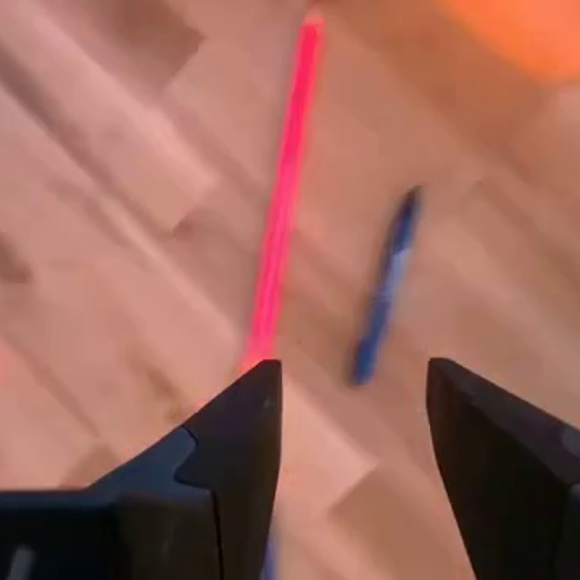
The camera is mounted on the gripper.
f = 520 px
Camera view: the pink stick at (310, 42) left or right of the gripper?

Left

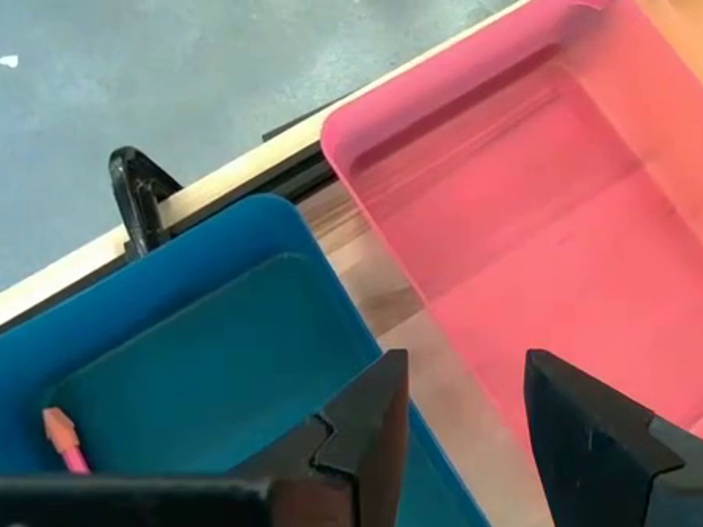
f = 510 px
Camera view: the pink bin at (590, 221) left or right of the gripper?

Right

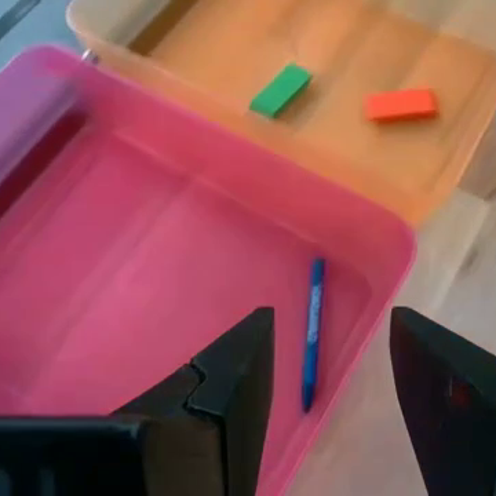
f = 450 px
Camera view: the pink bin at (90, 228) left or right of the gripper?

Left

